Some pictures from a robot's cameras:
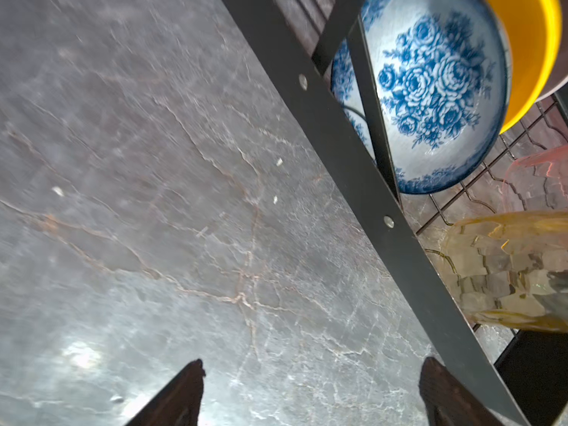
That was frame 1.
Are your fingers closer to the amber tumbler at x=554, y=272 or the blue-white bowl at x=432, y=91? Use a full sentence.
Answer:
Out of the amber tumbler at x=554, y=272 and the blue-white bowl at x=432, y=91, the TCP is closer to the amber tumbler.
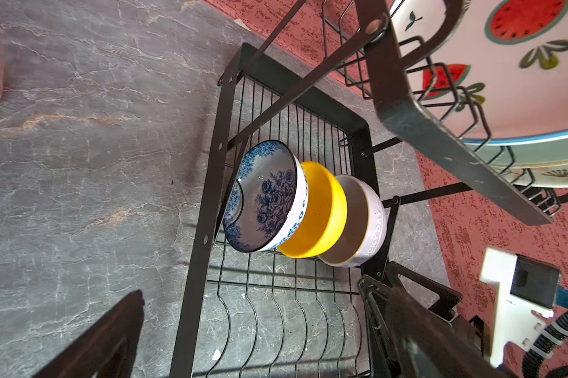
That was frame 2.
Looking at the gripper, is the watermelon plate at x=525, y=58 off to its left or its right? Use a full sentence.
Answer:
Aligning the TCP with the watermelon plate at x=525, y=58 requires a shift to the right.
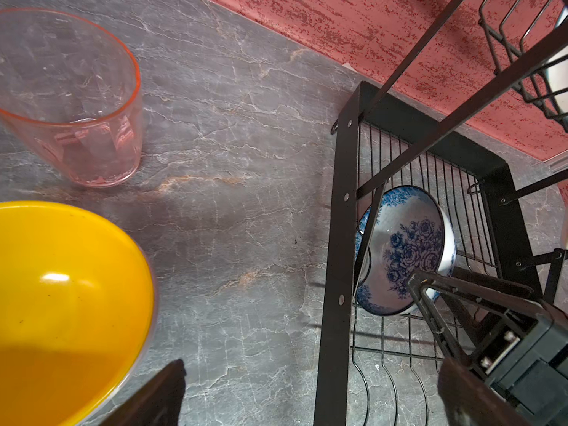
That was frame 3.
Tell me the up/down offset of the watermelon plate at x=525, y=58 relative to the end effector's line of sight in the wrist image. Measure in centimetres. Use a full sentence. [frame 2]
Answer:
To bring the jaws onto the watermelon plate at x=525, y=58 vertically in the wrist view, the gripper should travel 7.3 centimeters up.
